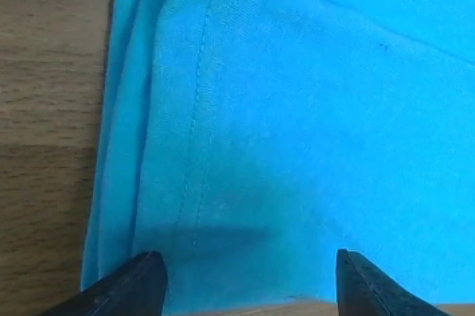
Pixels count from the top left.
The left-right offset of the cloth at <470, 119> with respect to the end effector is 7.9 cm to the right.
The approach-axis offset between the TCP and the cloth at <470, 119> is 6.2 cm.
